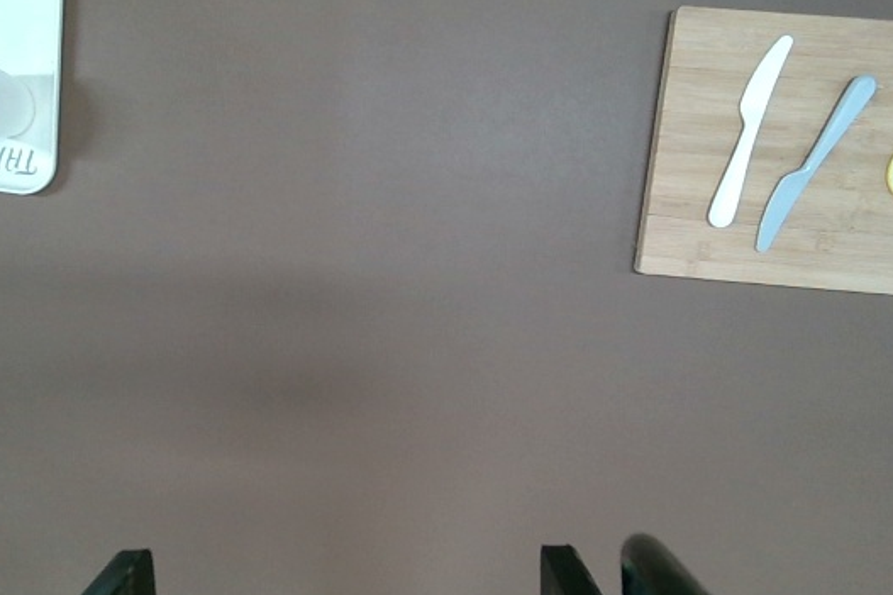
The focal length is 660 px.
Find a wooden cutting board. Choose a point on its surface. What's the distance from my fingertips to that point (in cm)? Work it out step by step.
Where the fingertips would meet: at (347, 556), depth ≈ 16.4 cm
Wooden cutting board: at (848, 238), depth ≈ 60.7 cm
Forward = object depth - fingertip depth = 60.7 - 16.4 = 44.3 cm
Right of the fingertips ≈ 43.9 cm
Down from the fingertips ≈ -13.4 cm
Total distance = √(forward² + right² + down²) = √(44.3² + 43.9² + (-13.4)²) = 63.8 cm
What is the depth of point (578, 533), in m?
0.68
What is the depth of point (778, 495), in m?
0.67
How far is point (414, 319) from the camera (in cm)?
64.7
